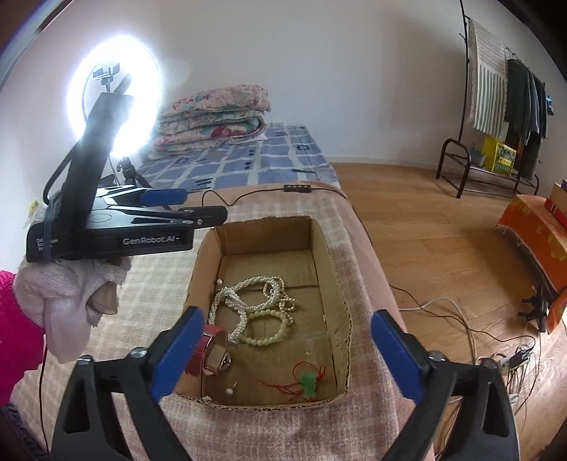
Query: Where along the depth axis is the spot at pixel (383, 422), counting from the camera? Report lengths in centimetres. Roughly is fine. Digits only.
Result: 16
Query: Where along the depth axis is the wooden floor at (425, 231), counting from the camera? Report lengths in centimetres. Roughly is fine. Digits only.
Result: 92
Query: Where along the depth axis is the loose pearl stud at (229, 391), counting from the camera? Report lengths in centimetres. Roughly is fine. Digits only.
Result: 20
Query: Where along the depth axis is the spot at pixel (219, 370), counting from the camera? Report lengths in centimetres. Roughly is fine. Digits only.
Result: 21
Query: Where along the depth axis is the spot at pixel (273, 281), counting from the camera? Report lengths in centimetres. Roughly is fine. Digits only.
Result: 30
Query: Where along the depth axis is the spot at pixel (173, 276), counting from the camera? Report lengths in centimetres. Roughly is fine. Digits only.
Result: 34
